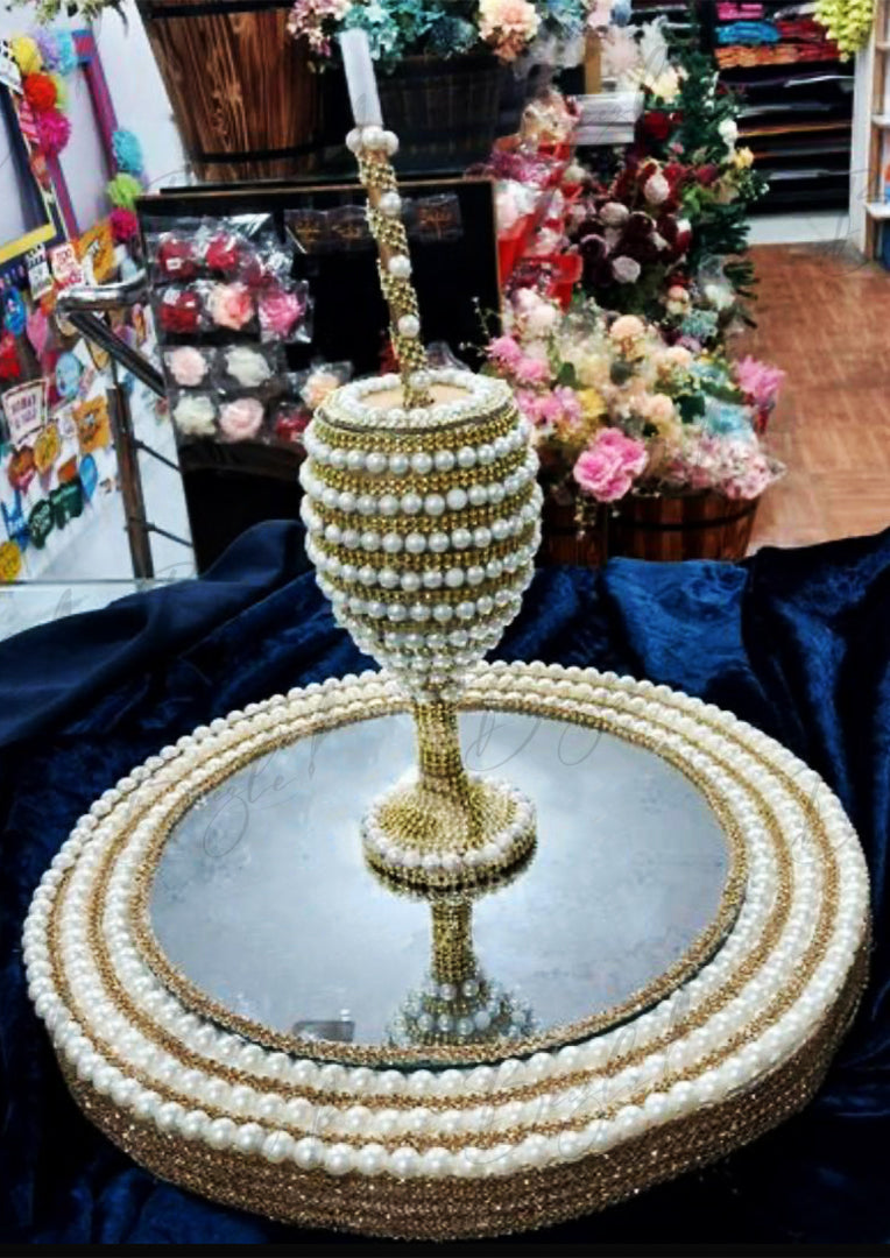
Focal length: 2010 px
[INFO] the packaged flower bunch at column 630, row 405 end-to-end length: 0.36 metres
